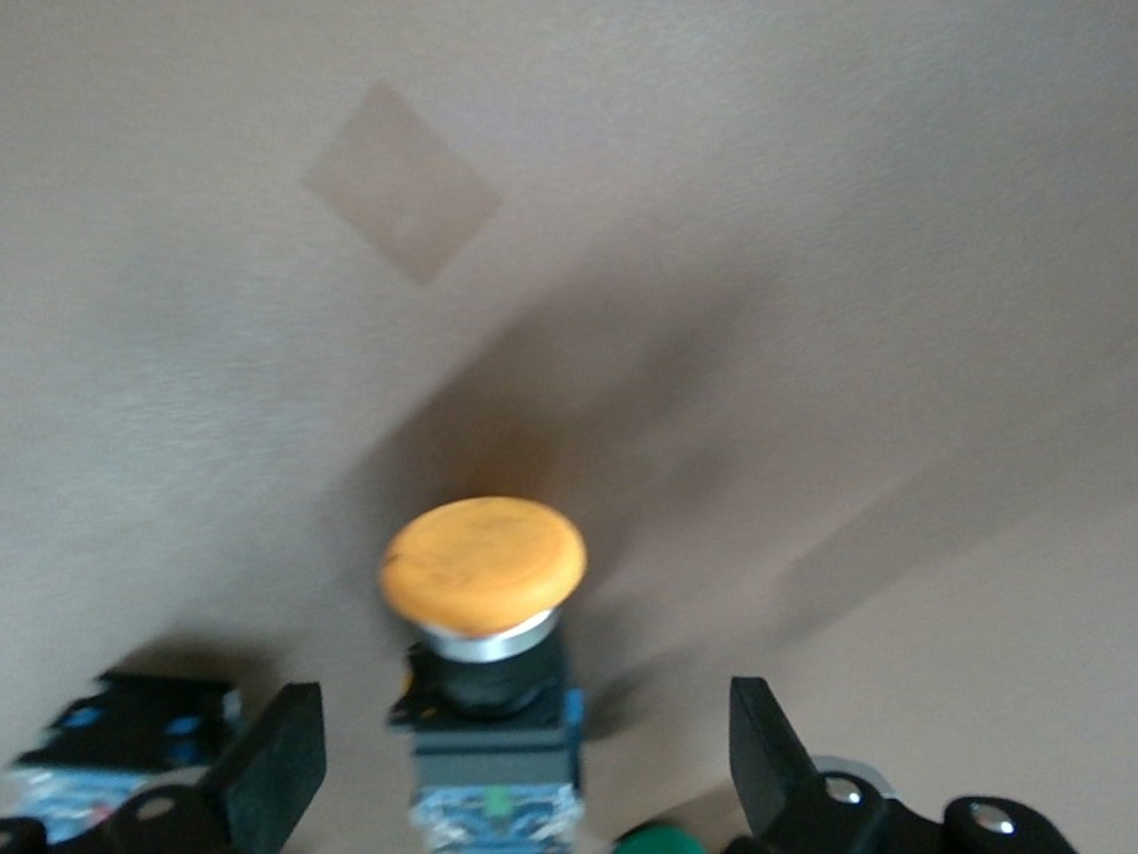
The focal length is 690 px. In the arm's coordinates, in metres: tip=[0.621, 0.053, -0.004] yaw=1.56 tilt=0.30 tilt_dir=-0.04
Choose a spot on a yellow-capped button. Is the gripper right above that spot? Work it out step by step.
Yellow-capped button: at (480, 564)
Going straight down, the gripper lands at: (531, 695)
Gap right in the picture ≈ -0.007 m
Gap up in the picture ≈ 0.049 m
Picture right, in the arm's axes = (cos(yaw), sin(yaw)) = (cos(1.56), sin(1.56)) = (0.011, 1.000)
Picture up, in the arm's axes = (-sin(yaw), cos(yaw)) = (-1.000, 0.011)
Move = gap right · picture right + gap up · picture up = -0.007 · (0.011, 1.000) + 0.049 · (-1.000, 0.011) = (-0.049, -0.006) m
New position = tip + move = (0.621, 0.053) + (-0.049, -0.006) = (0.572, 0.047) m
Length of the move = √((-0.049)² + (-0.006)²) = 0.049 m
Lined up (within 0.02 m)? 0.049 ≥ 0.02, so no
